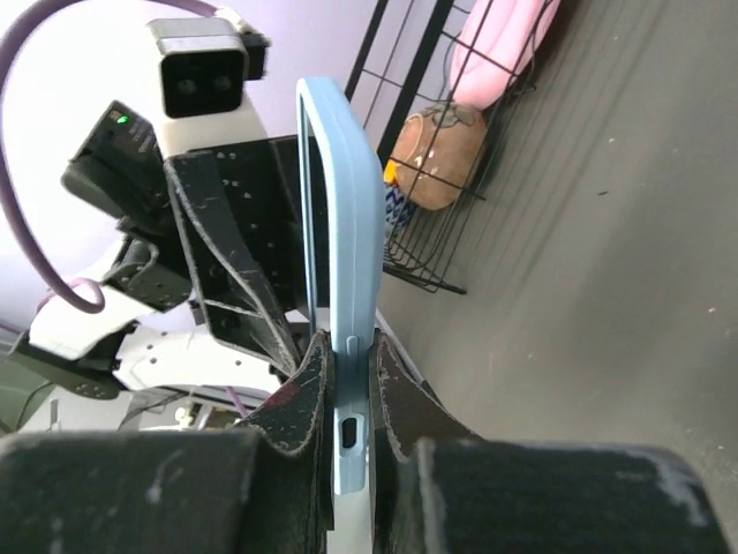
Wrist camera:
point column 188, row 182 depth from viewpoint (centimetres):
22
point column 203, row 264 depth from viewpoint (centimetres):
23
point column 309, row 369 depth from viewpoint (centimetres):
11
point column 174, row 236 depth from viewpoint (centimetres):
33
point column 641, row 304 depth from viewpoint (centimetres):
29
